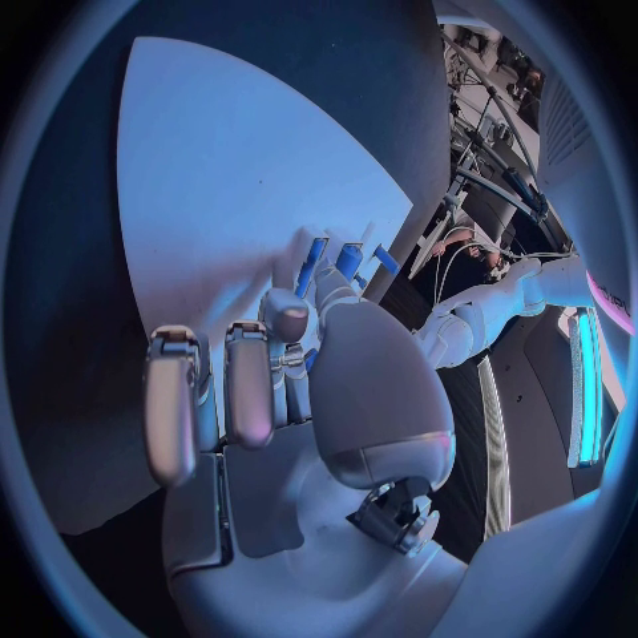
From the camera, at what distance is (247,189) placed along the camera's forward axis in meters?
0.079

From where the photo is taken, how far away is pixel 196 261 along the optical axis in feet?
0.265

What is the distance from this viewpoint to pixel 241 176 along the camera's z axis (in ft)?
0.237

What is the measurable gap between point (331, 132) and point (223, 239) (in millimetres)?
85

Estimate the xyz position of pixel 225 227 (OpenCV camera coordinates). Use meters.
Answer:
(-0.047, -0.039, 0.083)

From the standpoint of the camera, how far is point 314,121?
78 mm

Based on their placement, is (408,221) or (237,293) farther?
(408,221)

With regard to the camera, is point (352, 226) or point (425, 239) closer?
point (352, 226)

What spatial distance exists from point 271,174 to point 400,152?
0.167 metres

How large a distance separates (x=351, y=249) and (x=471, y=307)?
1.060 ft

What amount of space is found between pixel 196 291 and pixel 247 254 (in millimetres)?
37

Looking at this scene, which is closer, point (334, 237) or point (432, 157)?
point (334, 237)

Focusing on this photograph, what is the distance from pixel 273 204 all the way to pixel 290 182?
0.049 ft

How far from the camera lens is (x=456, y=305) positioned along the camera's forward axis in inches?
12.15

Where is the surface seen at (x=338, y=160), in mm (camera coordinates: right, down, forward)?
(17, -91, 108)

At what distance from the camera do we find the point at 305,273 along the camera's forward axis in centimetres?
14.5

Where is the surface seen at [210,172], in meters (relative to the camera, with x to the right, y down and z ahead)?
(-0.045, -0.052, 0.061)

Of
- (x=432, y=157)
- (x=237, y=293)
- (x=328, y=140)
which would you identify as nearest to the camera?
(x=328, y=140)

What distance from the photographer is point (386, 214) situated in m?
0.224

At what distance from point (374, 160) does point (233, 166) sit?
129 mm

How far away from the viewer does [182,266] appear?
3.00 inches

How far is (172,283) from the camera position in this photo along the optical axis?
0.076 meters

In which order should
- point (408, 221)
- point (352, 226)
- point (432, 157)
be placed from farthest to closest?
point (408, 221) → point (432, 157) → point (352, 226)
